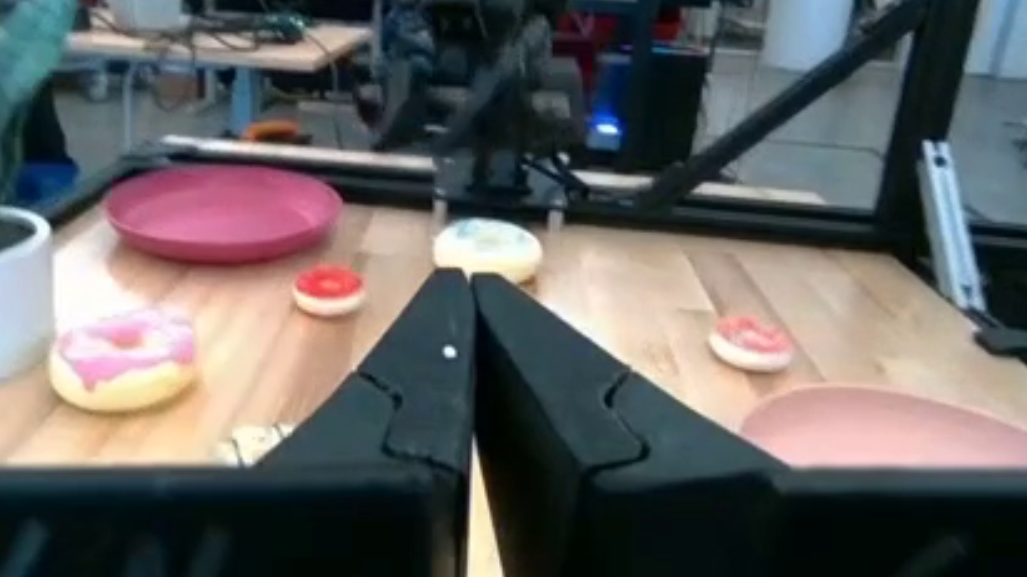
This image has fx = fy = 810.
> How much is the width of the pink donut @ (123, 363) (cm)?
7.7 centimeters
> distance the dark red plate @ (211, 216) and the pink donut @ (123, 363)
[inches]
10.9 inches
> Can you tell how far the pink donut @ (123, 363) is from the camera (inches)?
17.0 inches
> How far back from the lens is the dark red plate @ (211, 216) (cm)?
69.9 centimeters
